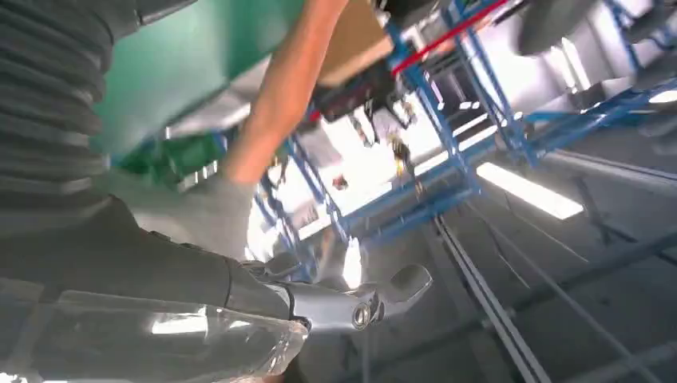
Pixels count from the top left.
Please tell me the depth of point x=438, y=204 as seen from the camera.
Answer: It's 2.734 m away.
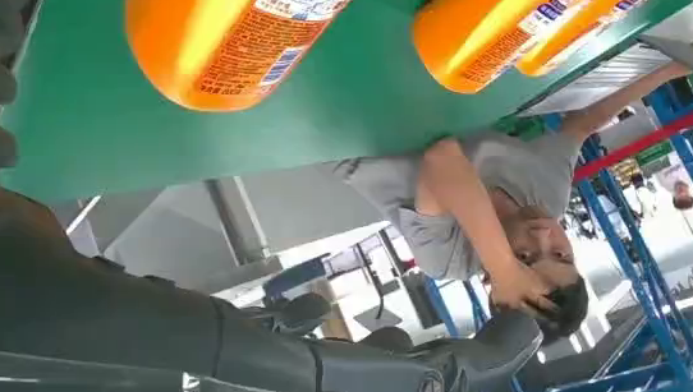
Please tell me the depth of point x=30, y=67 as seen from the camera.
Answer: It's 0.343 m away.
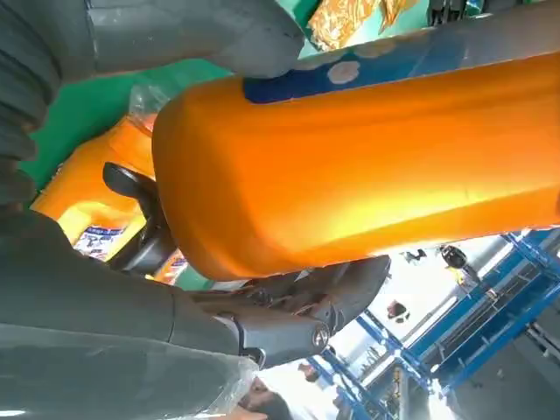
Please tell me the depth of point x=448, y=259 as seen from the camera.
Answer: It's 3.327 m away.
